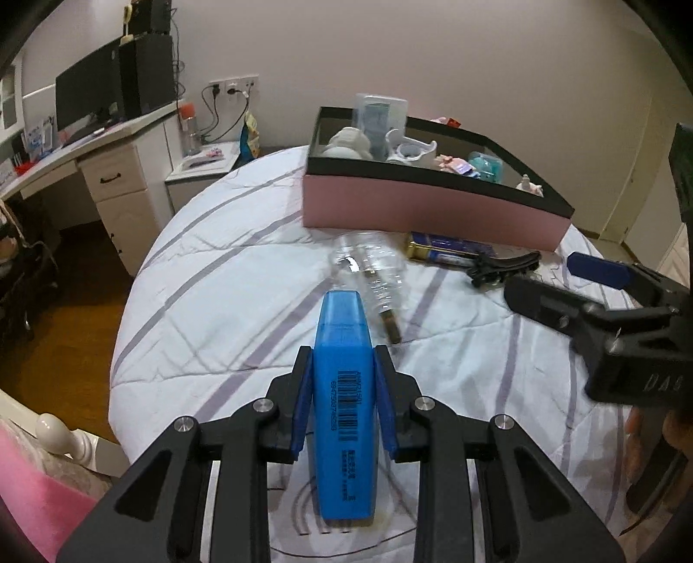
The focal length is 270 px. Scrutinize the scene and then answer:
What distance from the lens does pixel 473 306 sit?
0.17 metres

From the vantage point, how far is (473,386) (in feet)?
0.41

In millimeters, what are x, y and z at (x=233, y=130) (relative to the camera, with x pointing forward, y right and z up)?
(1091, -533, 769)

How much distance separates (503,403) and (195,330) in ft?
0.58

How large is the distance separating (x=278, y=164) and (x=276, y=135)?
1.10 metres

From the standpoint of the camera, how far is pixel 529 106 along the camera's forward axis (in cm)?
107.5

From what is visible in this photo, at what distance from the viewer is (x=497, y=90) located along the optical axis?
1.03 metres

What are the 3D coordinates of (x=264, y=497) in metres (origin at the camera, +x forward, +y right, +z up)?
(0.049, -0.019, -0.053)

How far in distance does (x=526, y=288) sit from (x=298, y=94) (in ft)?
4.40

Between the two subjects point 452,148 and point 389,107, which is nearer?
point 389,107

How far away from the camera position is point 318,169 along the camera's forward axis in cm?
18.0

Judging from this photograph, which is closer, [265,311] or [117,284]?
[265,311]

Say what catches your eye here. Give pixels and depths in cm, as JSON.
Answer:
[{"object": "blue highlighter pen", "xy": [344, 399], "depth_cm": 9.9}]

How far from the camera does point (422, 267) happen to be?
0.616ft

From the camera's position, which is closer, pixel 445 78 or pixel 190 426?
pixel 190 426

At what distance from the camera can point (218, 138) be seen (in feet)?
3.62

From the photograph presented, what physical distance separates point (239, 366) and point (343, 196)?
14.0 centimetres

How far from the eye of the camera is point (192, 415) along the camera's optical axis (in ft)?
0.33
